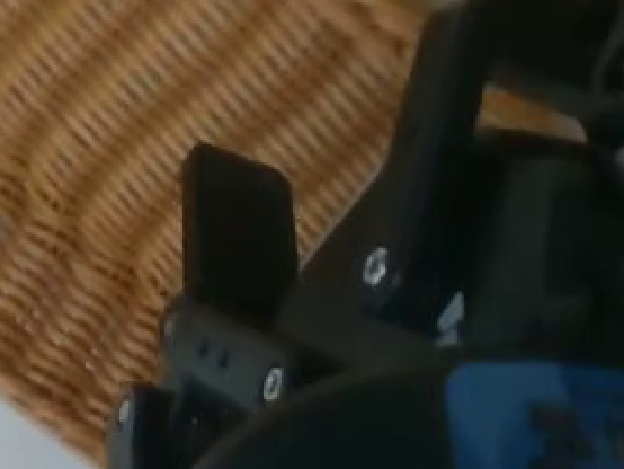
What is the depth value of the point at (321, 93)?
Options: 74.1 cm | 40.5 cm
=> 40.5 cm
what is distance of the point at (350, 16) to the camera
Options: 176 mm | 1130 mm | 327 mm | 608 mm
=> 327 mm
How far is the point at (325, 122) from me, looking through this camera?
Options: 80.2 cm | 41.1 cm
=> 41.1 cm
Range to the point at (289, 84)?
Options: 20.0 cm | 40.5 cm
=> 40.5 cm
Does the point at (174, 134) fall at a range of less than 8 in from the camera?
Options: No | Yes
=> No
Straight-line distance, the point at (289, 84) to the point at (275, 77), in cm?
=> 0.5 cm
